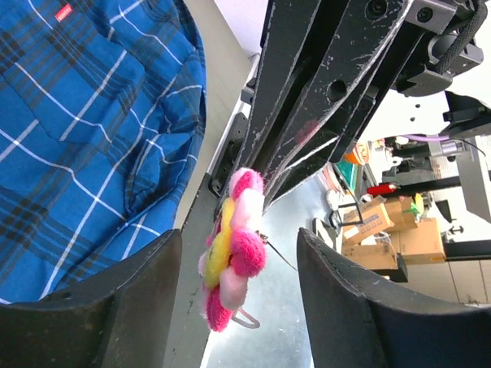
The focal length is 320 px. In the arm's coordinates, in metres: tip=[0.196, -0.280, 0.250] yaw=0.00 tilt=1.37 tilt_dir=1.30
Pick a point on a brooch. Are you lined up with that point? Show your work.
Brooch: pixel (232, 235)
Where the gripper would land if lowered vertically: (33, 272)
Offset right in the picture ~ -0.028 m (measured in the arm's xy plane; from this camera angle, the point appears right of the landing spot)
Offset up in the picture ~ -0.008 m (measured in the arm's xy plane; from this camera angle, the point appears above the landing spot)
Picture right, in the arm's axes = (cos(yaw), sin(yaw)) = (cos(0.00), sin(0.00)) = (1.000, 0.000)
Picture up, in the arm's axes = (-sin(yaw), cos(yaw)) = (0.000, 1.000)
Move = offset right * picture right + offset up * picture up = -0.028 * (1.000, 0.000) + (-0.008) * (0.000, 1.000) = (-0.028, -0.008) m
Goal = tip + move = (0.196, -0.280) + (-0.028, -0.008) = (0.168, -0.288) m
Length of the move = sqrt((-0.028)**2 + (-0.008)**2) = 0.029 m
Lined up (within 0.02 m)? 0.029 >= 0.02, so no
